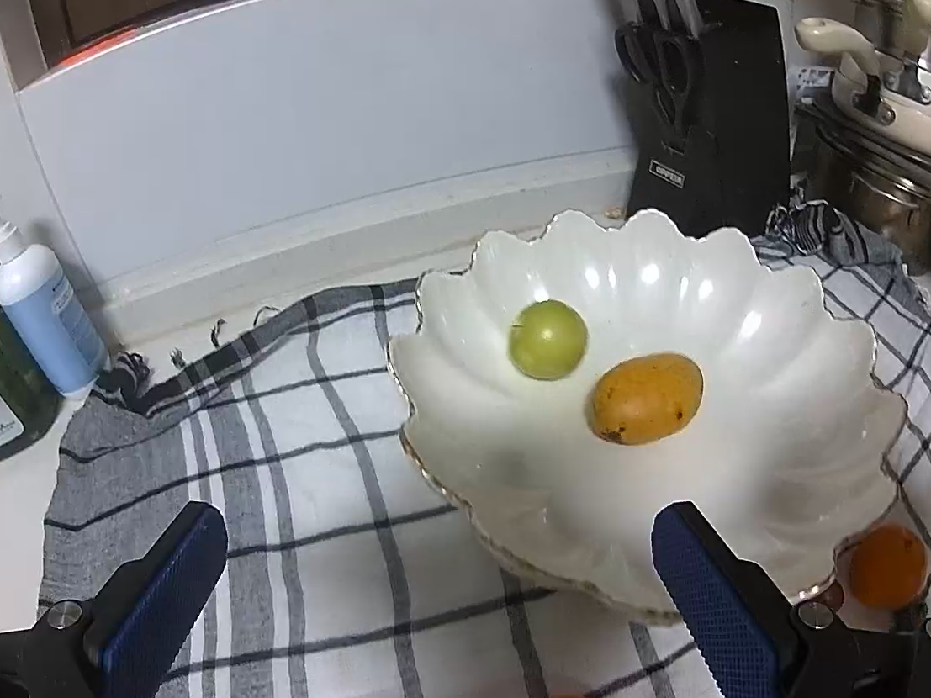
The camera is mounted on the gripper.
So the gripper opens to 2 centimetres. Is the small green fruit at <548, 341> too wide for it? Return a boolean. True
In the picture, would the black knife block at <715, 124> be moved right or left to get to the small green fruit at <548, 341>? left
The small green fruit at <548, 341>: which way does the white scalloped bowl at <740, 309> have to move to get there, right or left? left
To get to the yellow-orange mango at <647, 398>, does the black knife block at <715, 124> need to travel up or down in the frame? down
